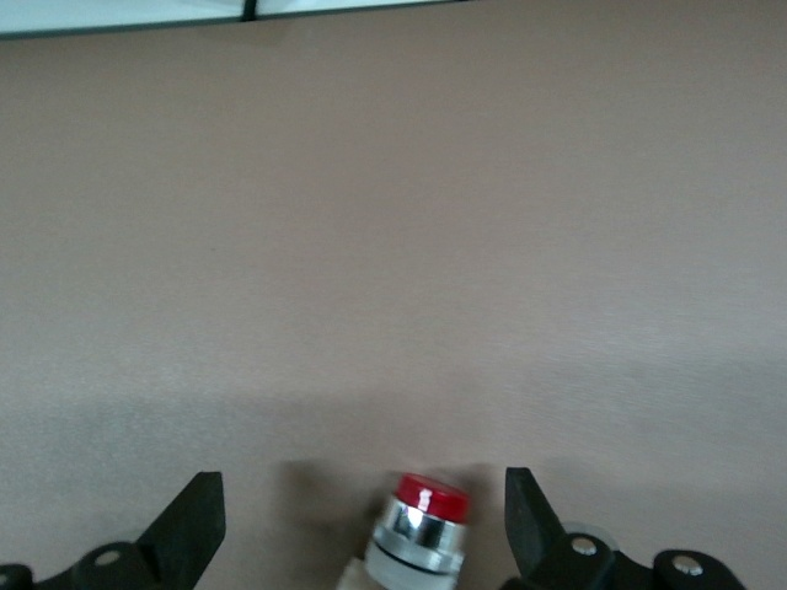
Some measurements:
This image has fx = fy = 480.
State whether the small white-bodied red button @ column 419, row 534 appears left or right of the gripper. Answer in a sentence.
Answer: To grasp the small white-bodied red button @ column 419, row 534, the jaws have to slide right.
